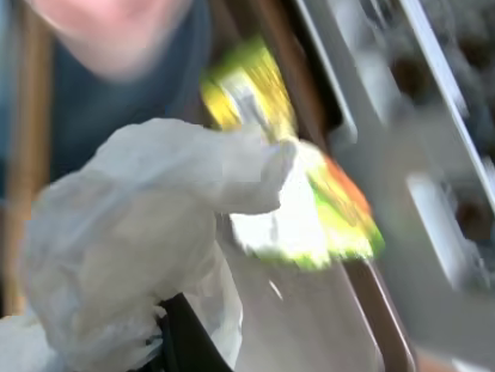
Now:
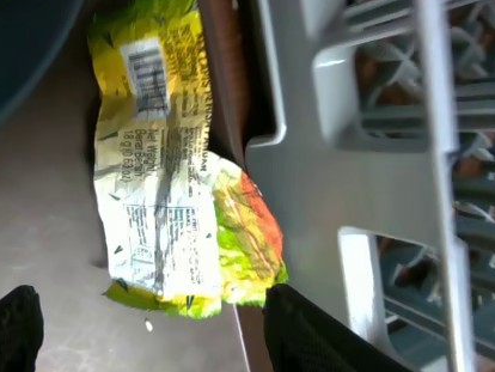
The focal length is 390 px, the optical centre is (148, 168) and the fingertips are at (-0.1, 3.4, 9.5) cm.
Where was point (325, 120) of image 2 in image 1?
[377, 106]
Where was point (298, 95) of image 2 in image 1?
[353, 93]
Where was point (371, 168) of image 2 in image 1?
[416, 129]
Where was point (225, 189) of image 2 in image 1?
[317, 174]
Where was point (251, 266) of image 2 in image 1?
[345, 221]
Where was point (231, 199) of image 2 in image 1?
[323, 181]
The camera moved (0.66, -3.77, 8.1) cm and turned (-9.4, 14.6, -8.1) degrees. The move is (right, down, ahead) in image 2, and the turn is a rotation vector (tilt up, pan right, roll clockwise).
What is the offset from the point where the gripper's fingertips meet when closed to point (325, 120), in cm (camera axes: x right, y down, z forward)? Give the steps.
Match in image 1: (377, 106)
Lens distortion: small
Corrected for the turn = (377, 106) rotated by (9.4, -14.6, 8.1) degrees = (273, 73)
Disparity in x = 273 − 325 = -52 px
Pixels from centre = 273 − 148 = 125 px
Depth = (focal length × move right − pixels from centre × move ahead) ÷ disparity = (390 × 0.66 − 125 × 8.1) ÷ (-52) = (257.4 − 1012.5) ÷ (-52) = -755.1 ÷ (-52) = 14.5 cm
Right of the camera = (x − centre x) × depth ÷ focal length = (325 − 148) × 14.5 ÷ 390 = 6.6 cm
Down from the camera = (y − centre y) × depth ÷ focal length = (120 − 168) × 14.5 ÷ 390 = -1.8 cm
From the fingertips = (right, down, depth) − fingertips = (6.6, -1.8, 14.5) − (-0.1, 3.4, 9.5) = (6.7, -5.2, 5.0) cm
Is that point where the fingertips would close? no
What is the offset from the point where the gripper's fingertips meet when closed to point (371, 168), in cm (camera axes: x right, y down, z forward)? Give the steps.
Match in image 1: (416, 129)
Lens distortion: small
Corrected for the turn = (416, 129) rotated by (9.4, -14.6, 8.1) degrees = (300, 100)
Disparity in x = 300 − 371 = -71 px
Pixels from centre = 300 − 148 = 152 px
Depth = (focal length × move right − pixels from centre × move ahead) ÷ disparity = (390 × 0.66 − 152 × 8.1) ÷ (-71) = (257.4 − 1231.2) ÷ (-71) = -973.8 ÷ (-71) = 13.7 cm
Right of the camera = (x − centre x) × depth ÷ focal length = (371 − 148) × 13.7 ÷ 390 = 7.8 cm
Down from the camera = (y − centre y) × depth ÷ focal length = (168 − 168) × 13.7 ÷ 390 = 0.0 cm
From the fingertips = (right, down, depth) − fingertips = (7.8, 0.0, 13.7) − (-0.1, 3.4, 9.5) = (7.9, -3.4, 4.2) cm
Is that point where the fingertips would close? no
